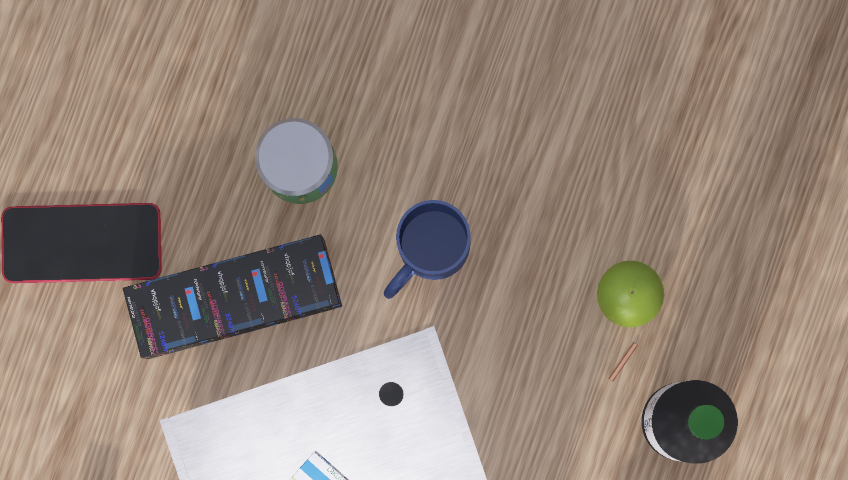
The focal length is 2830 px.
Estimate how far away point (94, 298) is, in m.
2.772
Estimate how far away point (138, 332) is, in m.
2.699
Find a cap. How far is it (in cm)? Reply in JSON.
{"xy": [391, 394], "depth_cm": 248.9}
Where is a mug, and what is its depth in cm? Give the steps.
Position in the image: (430, 243)
Edge pixels: (397, 246), (465, 260)
Size in the image = sqrt((465 - 397)^2 + (260 - 246)^2) = 69 px
Physical size: about 6.8 cm
Distance = focal length * physical size / size in the image = 2830 * 6.8 / 69 = 278.9 cm
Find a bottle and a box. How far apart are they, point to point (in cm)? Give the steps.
Bottle: at (690, 421), depth: about 245.6 cm
Box: at (232, 297), depth: about 270.0 cm
Gap in the image plane: about 42.7 cm
Depth gap = 270.0 - 245.6 = 24.4 cm
Total distance = sqrt(gap in the image plane^2 + depth gap^2) = sqrt(42.7^2 + 24.4^2) = 49.2 cm
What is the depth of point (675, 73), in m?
2.778
